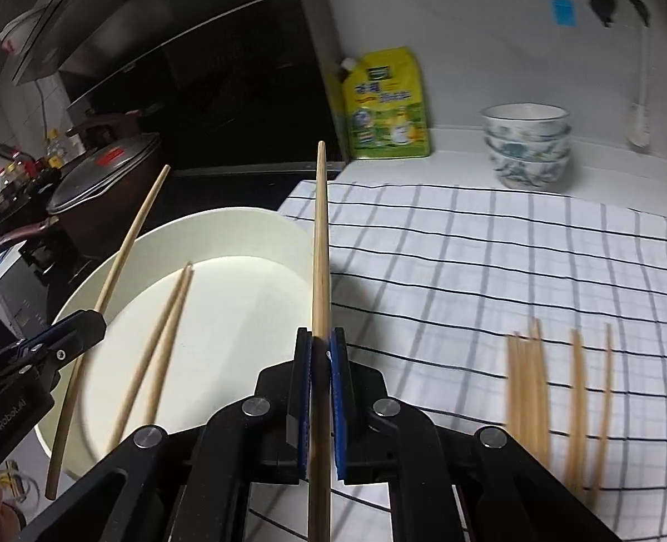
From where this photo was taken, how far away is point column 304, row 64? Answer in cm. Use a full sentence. Seen from the camera, point column 304, row 64 lies at a depth of 43.1 cm.
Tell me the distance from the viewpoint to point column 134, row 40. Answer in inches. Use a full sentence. Point column 134, row 40 sits 19.2 in from the camera.
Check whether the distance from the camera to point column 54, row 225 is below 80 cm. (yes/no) Yes.
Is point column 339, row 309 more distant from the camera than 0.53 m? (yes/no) No.
